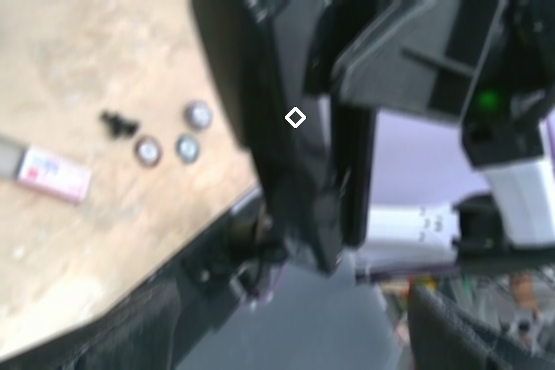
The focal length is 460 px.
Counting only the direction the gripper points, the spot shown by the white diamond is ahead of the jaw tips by 3.4cm.
